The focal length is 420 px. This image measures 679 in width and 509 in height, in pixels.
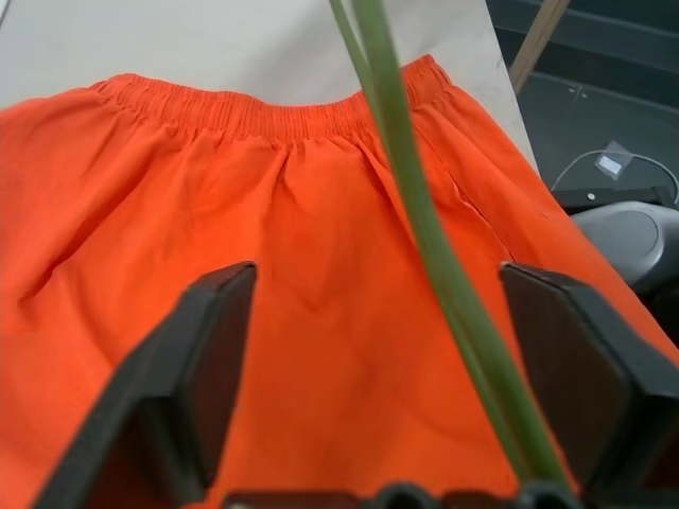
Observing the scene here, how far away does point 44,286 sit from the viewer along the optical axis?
20.6 cm

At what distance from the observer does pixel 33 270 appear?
0.673 ft

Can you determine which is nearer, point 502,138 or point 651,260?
point 502,138

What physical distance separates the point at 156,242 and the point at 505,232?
0.594ft

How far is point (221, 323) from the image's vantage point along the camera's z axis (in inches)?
3.04

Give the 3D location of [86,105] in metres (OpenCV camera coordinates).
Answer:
(-0.144, -0.085, 0.238)

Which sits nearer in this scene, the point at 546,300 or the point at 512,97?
the point at 546,300

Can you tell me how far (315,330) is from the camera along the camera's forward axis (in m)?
0.202

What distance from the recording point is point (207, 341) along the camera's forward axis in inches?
2.77

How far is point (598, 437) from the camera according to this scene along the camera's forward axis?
6.9cm

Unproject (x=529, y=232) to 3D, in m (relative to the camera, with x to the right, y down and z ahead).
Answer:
(0.097, -0.011, 0.211)

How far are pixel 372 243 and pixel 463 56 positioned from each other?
0.191 meters

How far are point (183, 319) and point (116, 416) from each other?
1.9 cm

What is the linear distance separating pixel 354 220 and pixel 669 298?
0.310 meters

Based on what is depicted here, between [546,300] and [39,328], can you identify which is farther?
[39,328]

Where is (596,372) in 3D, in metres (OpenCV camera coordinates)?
(0.043, 0.020, 0.069)

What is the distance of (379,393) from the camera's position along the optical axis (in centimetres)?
19.5

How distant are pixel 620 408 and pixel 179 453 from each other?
0.227ft

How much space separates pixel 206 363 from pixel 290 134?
0.202 meters

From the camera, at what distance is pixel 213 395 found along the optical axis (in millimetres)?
73

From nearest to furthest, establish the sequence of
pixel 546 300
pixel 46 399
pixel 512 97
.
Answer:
1. pixel 546 300
2. pixel 46 399
3. pixel 512 97

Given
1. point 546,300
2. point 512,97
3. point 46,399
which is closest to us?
point 546,300

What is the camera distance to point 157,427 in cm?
6.3
